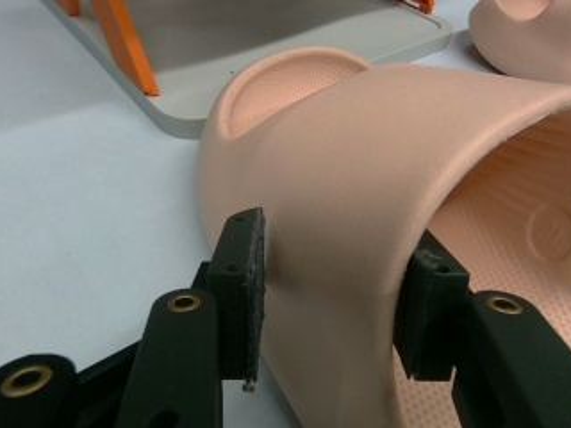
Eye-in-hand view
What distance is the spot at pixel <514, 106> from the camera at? About 0.080 meters.
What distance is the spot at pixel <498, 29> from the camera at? About 0.261 meters.
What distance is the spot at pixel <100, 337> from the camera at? About 0.124 meters.
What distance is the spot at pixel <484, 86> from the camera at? About 0.090 meters.
